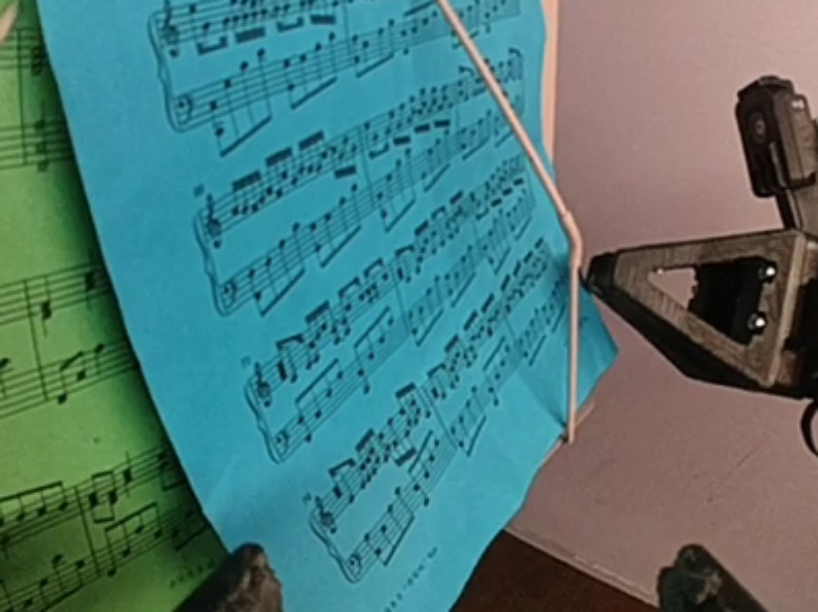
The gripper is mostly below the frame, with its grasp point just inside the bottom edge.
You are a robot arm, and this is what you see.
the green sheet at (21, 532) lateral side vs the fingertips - Left.
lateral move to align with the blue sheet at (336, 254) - 3.4cm left.
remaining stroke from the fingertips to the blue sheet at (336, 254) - 9.1cm.
